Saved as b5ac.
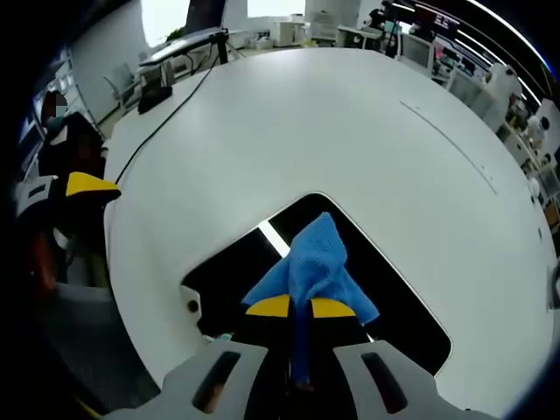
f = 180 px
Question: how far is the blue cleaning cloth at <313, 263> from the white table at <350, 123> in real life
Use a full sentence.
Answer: The direct distance between the white table at <350, 123> and the blue cleaning cloth at <313, 263> works out to 21.8 centimetres.

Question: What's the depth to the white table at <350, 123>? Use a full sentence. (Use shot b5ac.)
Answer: Seen from the camera, the white table at <350, 123> lies at a depth of 23.7 centimetres.

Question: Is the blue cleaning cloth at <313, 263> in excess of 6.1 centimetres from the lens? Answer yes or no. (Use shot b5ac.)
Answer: Yes.

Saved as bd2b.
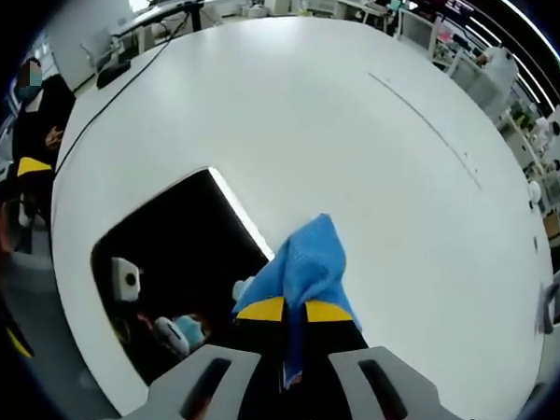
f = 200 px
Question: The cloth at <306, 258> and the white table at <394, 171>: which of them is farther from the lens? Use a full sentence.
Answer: In this photo, of the cloth at <306, 258> and the white table at <394, 171>, the more distant one is the white table.

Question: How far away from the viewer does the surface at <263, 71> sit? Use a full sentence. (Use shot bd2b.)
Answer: The range from the camera to the surface at <263, 71> is 24.1 centimetres.

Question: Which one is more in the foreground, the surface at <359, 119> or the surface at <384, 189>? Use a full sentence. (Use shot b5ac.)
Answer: Of the surface at <359, 119> and the surface at <384, 189>, the camera is closer to the surface at <384, 189>.

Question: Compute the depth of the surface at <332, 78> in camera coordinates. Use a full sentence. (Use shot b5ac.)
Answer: The surface at <332, 78> lies at roughly 32.7 centimetres from the camera.

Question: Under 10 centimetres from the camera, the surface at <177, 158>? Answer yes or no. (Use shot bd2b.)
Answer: No.

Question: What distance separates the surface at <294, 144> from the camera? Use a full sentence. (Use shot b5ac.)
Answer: The camera sees the surface at <294, 144> at a depth of 21.0 centimetres.

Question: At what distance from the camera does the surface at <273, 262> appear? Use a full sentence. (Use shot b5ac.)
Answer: The photo places the surface at <273, 262> at a depth of 14.2 centimetres.

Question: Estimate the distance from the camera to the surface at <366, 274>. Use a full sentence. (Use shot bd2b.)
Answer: Seen from the camera, the surface at <366, 274> lies at a depth of 14.2 centimetres.

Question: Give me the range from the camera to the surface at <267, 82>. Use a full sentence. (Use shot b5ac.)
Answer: As far as I can tell, the surface at <267, 82> is 30.3 centimetres from the camera.

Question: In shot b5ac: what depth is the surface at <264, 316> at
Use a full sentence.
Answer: Looking through the camera, the surface at <264, 316> is about 7.9 centimetres away.

